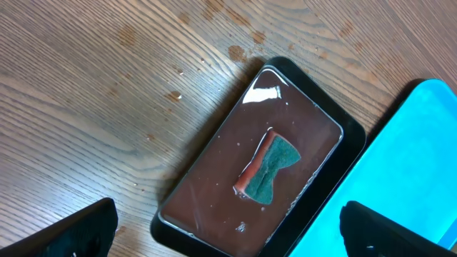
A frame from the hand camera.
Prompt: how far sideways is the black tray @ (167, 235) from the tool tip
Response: left: 8.2 centimetres

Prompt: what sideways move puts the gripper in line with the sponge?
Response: right: 6.3 centimetres

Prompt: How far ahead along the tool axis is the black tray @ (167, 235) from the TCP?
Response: about 14.1 centimetres

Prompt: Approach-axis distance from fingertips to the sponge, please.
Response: about 18.9 centimetres

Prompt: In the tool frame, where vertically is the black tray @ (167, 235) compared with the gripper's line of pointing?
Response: down: 18.8 centimetres

